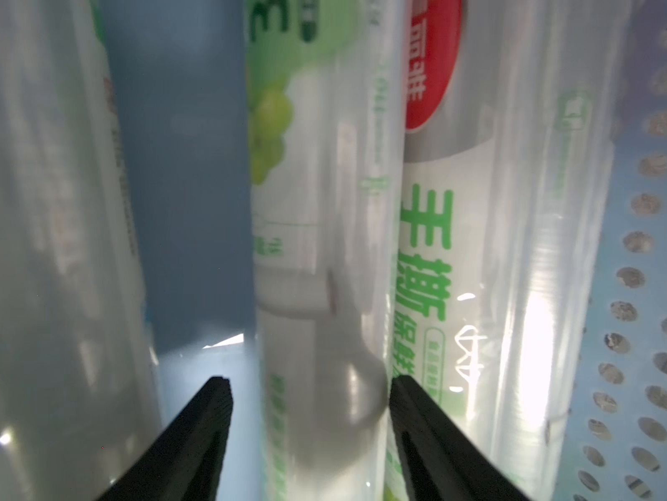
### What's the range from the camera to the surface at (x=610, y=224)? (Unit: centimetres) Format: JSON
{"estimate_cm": 11.6}

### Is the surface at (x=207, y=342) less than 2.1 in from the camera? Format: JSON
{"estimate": false}

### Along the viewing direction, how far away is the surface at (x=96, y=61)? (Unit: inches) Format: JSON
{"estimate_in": 2.9}

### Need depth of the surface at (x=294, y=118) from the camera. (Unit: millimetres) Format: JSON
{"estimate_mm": 68}

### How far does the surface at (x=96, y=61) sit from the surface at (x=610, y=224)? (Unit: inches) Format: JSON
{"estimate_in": 7.3}

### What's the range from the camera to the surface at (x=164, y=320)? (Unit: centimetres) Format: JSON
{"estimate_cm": 10.2}

